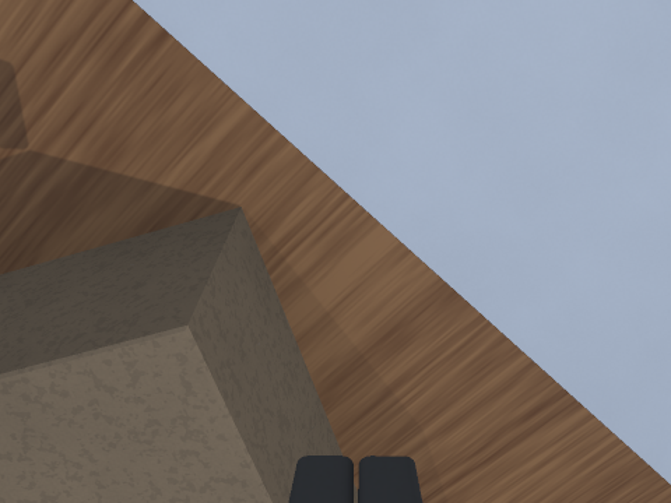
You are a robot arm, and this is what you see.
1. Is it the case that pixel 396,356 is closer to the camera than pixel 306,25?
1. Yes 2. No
2. No
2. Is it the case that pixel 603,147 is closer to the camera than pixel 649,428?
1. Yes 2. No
1. Yes
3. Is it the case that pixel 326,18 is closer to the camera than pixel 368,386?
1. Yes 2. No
1. Yes
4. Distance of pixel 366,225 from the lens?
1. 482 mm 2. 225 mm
2. 225 mm
